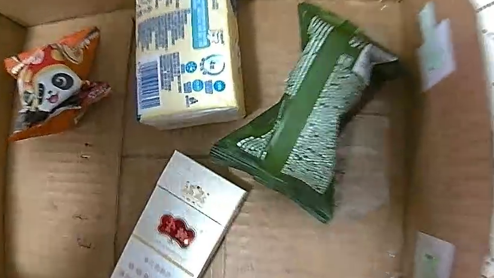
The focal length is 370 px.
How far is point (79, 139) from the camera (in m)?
0.262
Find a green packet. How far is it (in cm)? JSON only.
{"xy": [307, 118], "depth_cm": 19.2}
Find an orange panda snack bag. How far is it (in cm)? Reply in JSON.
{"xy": [53, 82], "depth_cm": 21.4}
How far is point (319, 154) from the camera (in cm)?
19.7
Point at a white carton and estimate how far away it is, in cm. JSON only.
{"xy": [177, 235], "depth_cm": 24.0}
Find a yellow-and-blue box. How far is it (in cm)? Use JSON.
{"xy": [187, 50], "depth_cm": 20.4}
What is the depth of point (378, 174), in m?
0.235
